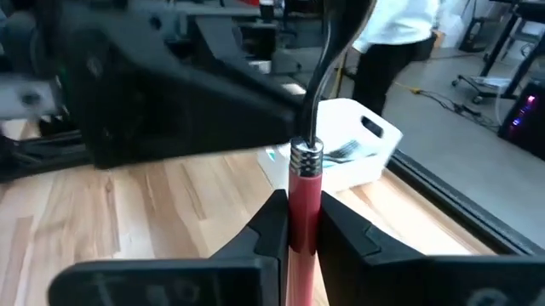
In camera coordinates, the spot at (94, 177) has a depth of 39.4 centimetres.
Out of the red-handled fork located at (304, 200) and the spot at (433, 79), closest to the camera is the red-handled fork located at (304, 200).
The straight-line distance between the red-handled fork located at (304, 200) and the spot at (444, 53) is 560.4 centimetres.
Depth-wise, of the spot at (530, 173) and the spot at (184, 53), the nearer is the spot at (184, 53).
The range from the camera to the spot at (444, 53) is 462.8 centimetres.
